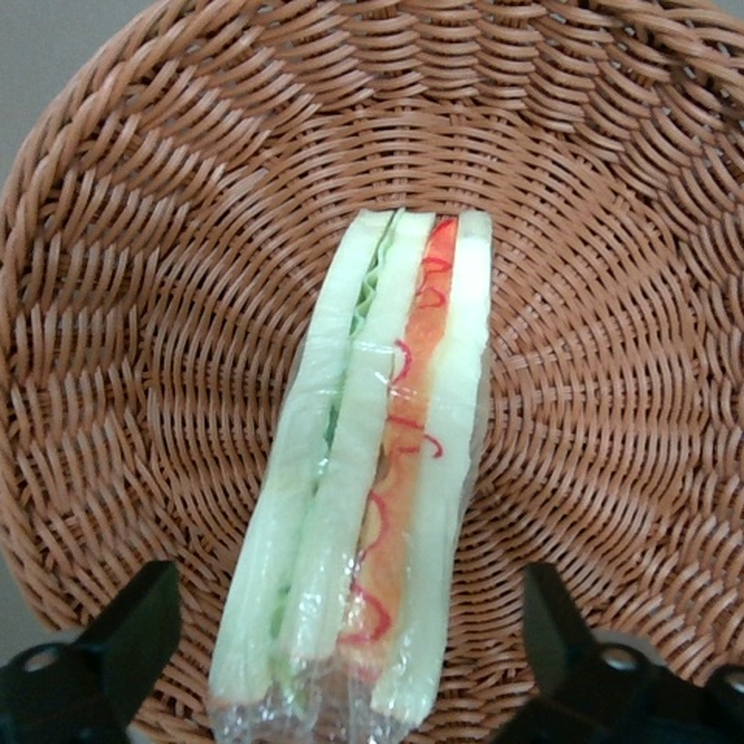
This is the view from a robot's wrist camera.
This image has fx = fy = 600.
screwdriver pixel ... not visible
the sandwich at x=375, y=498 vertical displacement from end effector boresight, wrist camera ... up 3.0 cm
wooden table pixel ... not in frame
